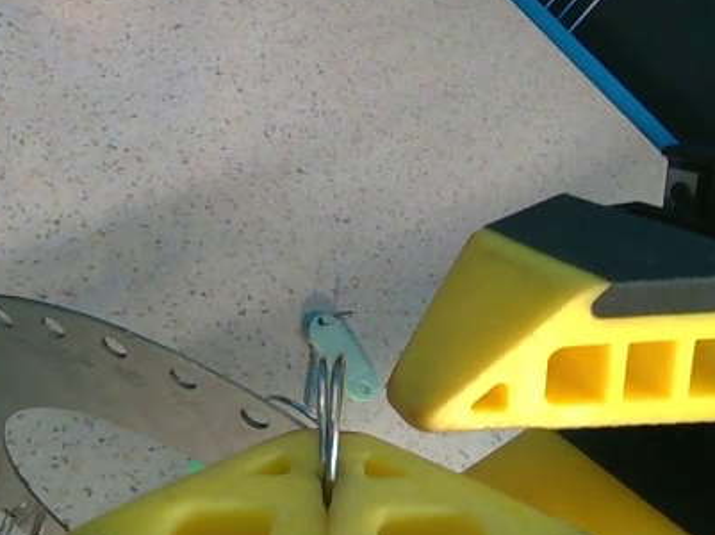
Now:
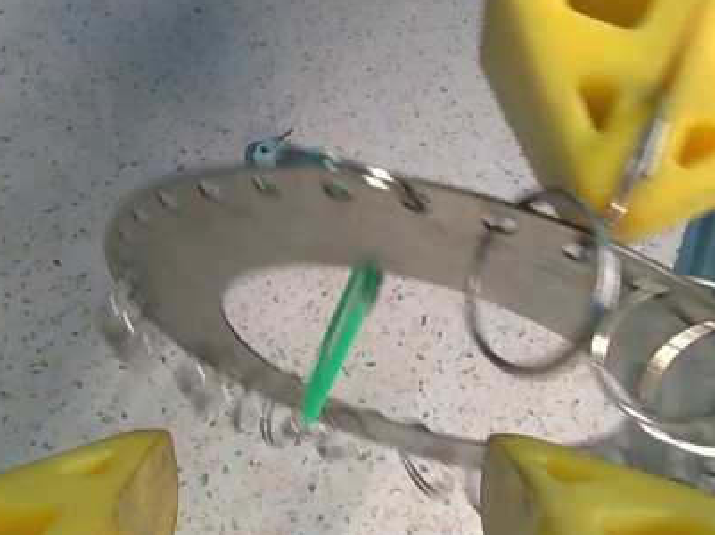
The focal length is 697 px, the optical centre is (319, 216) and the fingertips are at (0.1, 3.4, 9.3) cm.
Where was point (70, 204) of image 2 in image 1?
[137, 313]
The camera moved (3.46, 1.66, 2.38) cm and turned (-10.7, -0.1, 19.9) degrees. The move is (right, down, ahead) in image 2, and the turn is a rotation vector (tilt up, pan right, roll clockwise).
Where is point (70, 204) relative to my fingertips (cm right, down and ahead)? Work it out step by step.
In image 1: (137, 313)
Lens distortion: small
Without the rotation = (137, 313) rotated by (10.7, 0.1, -19.9) degrees = (162, 240)
Parallax in x = 162 − 70 = 92 px
Pixels from centre = 162 − 319 = -157 px
Depth = (focal length × move right − pixels from centre × move ahead) / parallax = (697 × 3.46 − (-157) × 2.38) / 92 = (2411.62 − (-373.66)) / 92 = 2785.28 / 92 = 30.3 cm
Right of the camera = (x − centre x) × depth / focal length = (70 − 319) × 30.3 / 697 = -10.8 cm
Down from the camera = (y − centre y) × depth / focal length = (204 − 216) × 30.3 / 697 = -0.5 cm
Offset = (right, down, depth) − fingertips = (-10.8, -0.5, 30.3) − (0.1, 3.4, 9.3) = (-10.9, -3.9, 21.0) cm
If I closed now, would that point be between the fingertips? no
